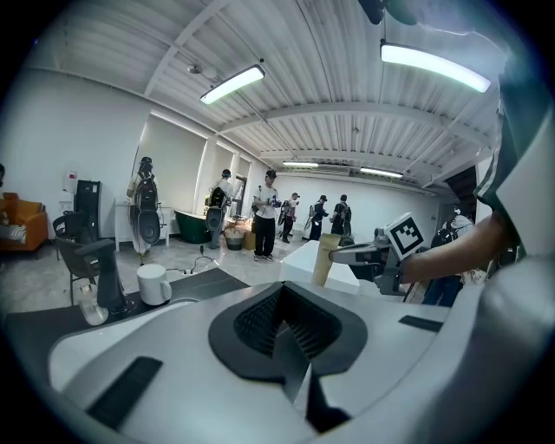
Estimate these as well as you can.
What's the range from the camera to the surface at (189, 214)? -> 2.48 metres
What's the range from the camera to the surface at (183, 177)? -> 2.61 metres
What's the range from the camera to the surface at (239, 110)? -> 2.17 metres
What's the range from the camera to the surface at (196, 168)? -> 2.87 metres
What's the range from the camera to the surface at (257, 126)? -> 2.71 metres
What's the range from the camera to the surface at (366, 229)? -> 4.04 metres
How far back from the lens is the surface at (320, 107)? -> 1.69 metres
